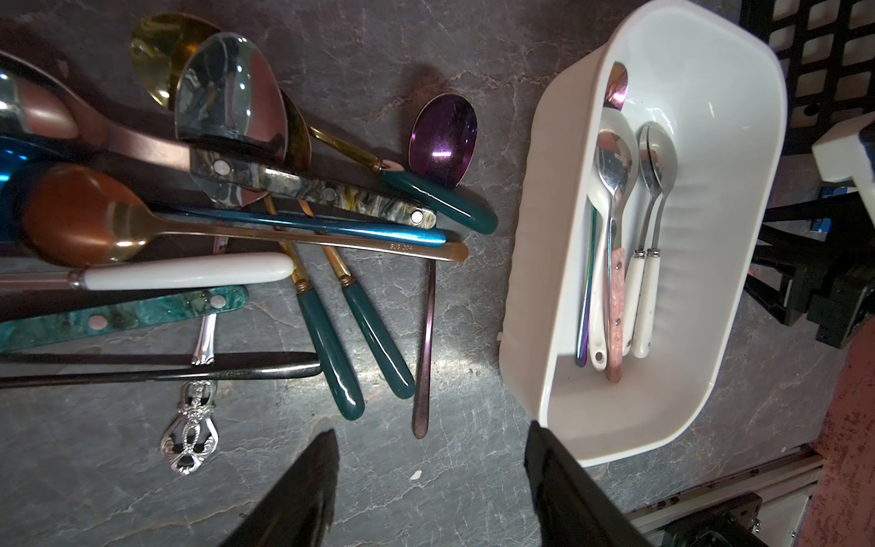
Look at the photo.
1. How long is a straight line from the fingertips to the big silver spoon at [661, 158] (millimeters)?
roughly 263 mm
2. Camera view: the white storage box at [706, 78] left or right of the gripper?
right
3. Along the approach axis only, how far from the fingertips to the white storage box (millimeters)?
roughly 176 mm
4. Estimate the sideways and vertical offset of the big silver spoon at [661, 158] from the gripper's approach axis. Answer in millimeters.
177 mm to the right, 54 mm up
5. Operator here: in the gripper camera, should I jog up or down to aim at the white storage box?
up
